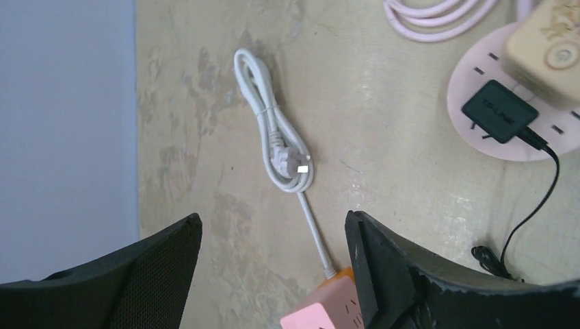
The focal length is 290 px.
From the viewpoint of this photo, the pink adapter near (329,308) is 0.254 metres away.
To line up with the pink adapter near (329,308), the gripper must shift right.
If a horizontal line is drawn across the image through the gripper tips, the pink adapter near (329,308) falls below it.
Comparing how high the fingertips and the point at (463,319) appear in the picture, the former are higher.
